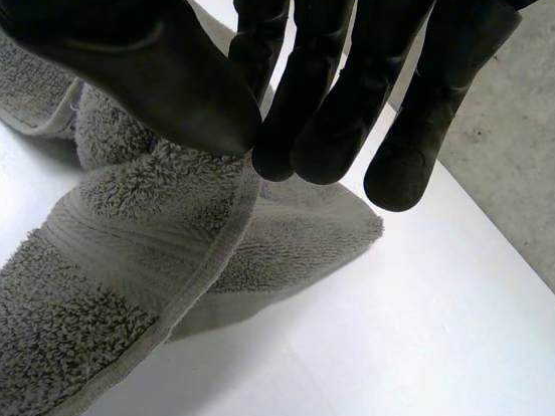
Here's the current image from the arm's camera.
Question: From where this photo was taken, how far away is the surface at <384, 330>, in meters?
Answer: 0.325

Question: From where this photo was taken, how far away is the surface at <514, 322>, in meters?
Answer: 0.482

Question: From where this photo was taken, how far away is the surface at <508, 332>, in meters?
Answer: 0.457

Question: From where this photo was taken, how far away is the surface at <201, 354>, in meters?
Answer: 0.224

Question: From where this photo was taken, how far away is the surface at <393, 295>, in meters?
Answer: 0.361

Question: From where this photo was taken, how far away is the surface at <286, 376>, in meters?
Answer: 0.246

